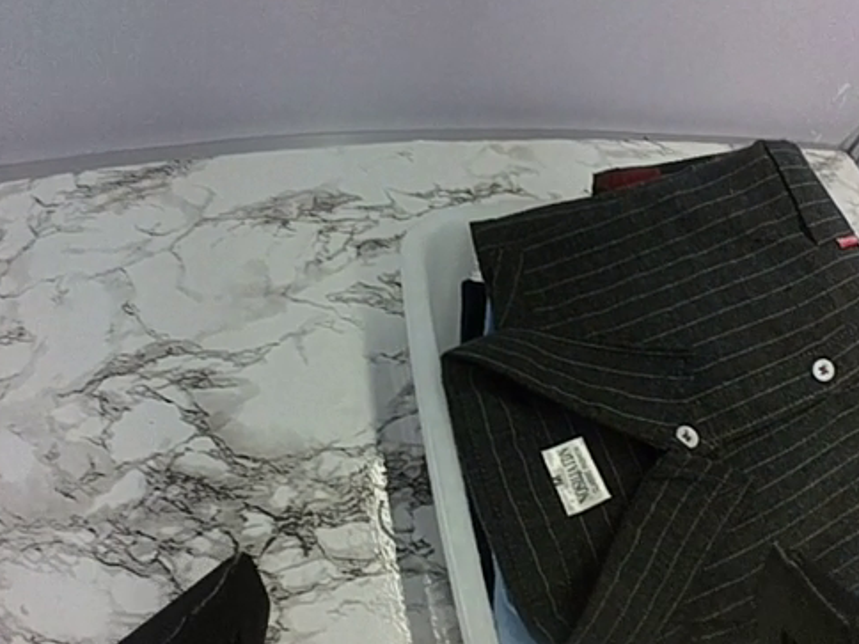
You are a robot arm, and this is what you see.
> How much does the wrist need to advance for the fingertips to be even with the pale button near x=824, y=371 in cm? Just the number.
16.5
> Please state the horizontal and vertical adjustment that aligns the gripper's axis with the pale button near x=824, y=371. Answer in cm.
right by 15.7 / down by 6.3
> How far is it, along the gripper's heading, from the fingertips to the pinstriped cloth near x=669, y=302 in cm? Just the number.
20.3
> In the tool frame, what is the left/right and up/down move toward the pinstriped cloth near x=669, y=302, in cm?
right by 8.1 / down by 4.3
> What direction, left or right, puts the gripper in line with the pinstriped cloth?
right
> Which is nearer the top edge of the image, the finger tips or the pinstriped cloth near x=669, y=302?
the pinstriped cloth near x=669, y=302
